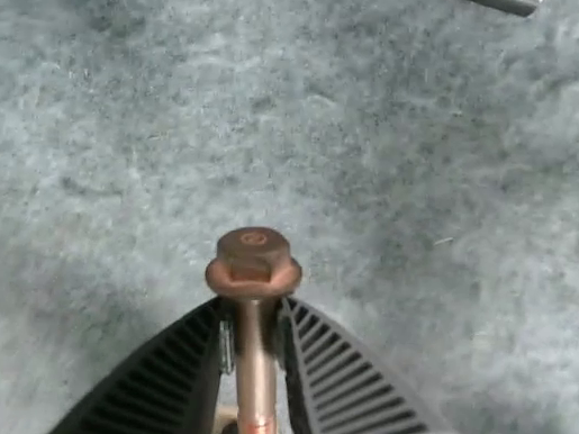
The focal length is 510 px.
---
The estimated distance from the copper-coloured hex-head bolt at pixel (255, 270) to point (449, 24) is 135 mm.
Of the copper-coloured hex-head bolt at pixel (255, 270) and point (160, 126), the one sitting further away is point (160, 126).
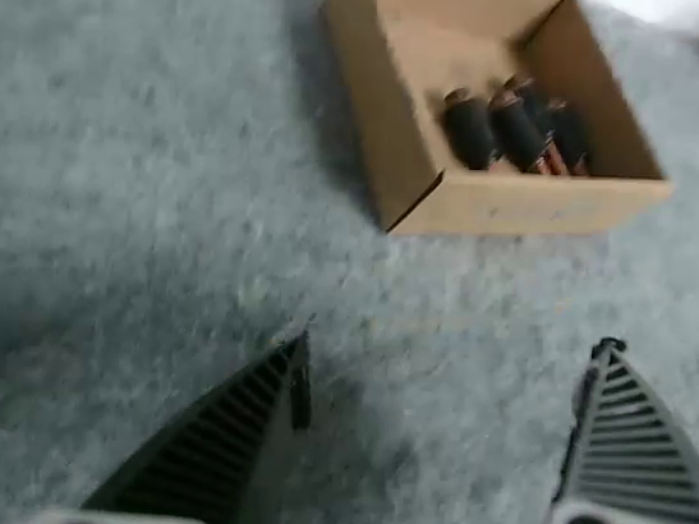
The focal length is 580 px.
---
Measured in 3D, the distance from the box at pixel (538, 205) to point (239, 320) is 149 mm.
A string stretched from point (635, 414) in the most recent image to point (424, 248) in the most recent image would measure 180 mm.
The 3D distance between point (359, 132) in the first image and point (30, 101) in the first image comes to 130 mm.
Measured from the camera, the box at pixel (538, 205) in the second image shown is 273 mm away.
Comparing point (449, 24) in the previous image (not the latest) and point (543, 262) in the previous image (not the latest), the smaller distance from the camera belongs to point (449, 24) in the previous image (not the latest).
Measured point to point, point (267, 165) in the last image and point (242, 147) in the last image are 14 mm apart.
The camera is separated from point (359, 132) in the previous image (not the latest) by 207 mm.
